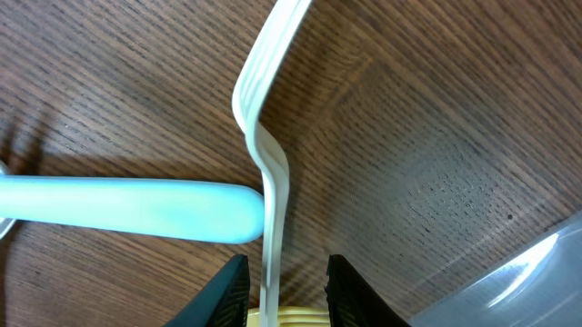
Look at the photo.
Say the depth of the white fork @ (264, 62).
1. 4 cm 2. 8 cm
Answer: 2.
how much do we translate the arm in the plane perpendicular to the gripper's axis to target the white fork @ (264, 62)
1. left by 1 cm / down by 6 cm 2. left by 1 cm / up by 6 cm
Answer: 2.
